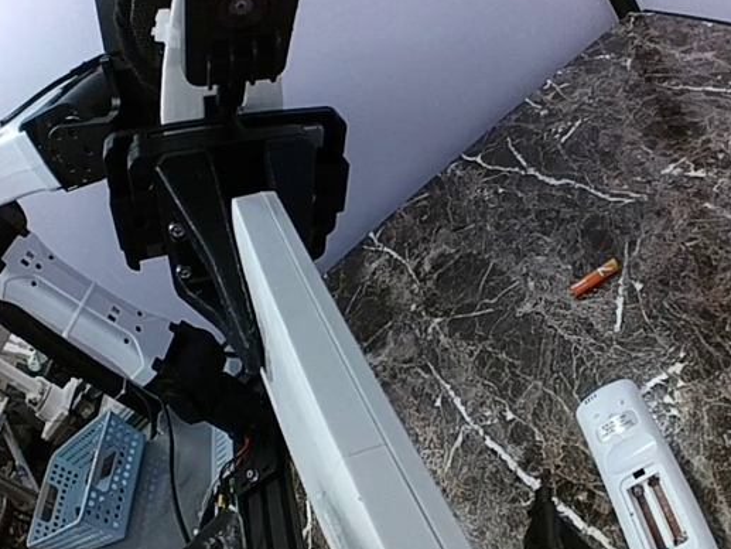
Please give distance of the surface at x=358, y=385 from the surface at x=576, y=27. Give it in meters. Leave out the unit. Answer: 0.713
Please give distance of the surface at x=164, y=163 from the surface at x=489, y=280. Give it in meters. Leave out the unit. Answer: 0.341
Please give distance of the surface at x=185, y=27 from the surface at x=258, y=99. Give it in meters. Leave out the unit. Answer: 0.058
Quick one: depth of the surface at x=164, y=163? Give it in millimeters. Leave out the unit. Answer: 160
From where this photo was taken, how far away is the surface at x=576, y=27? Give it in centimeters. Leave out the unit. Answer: 60.8
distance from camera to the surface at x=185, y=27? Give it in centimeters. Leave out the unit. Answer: 12.8
